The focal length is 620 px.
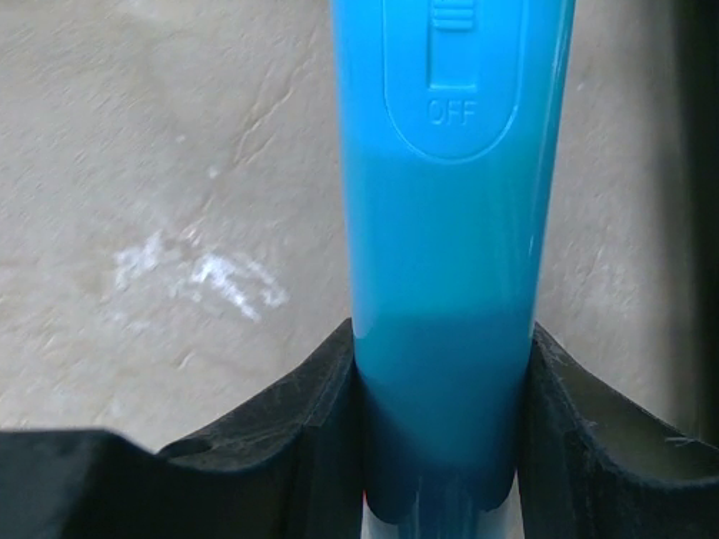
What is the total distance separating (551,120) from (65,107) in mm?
137

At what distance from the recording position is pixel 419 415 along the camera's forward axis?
99 millimetres

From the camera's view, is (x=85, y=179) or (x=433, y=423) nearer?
(x=433, y=423)

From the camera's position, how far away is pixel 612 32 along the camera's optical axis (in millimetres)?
150

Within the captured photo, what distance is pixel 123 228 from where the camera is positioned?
0.552 feet

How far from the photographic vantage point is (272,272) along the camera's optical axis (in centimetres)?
16.4

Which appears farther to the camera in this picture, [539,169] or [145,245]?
[145,245]

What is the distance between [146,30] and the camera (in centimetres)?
16.5

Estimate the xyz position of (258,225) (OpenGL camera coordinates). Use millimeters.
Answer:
(-25, 11, -164)

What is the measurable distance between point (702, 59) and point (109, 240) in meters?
0.152

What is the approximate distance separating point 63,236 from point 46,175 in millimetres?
16

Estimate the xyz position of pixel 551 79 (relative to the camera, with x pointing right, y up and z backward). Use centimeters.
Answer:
(2.3, 2.3, -7.3)

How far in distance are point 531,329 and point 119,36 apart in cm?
13.2

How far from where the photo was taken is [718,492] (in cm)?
3.6

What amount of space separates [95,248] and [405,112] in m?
0.120

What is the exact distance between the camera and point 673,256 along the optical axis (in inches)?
5.91

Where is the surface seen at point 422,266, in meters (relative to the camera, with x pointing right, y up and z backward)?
(0.009, 0.000, -0.086)

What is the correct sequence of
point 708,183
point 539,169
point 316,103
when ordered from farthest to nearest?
1. point 316,103
2. point 708,183
3. point 539,169

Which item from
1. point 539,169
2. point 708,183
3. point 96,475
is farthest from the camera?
point 708,183

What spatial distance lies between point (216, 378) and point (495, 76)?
120mm

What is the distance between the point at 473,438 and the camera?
0.101m

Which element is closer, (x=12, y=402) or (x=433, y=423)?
(x=433, y=423)

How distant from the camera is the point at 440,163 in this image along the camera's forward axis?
0.078m
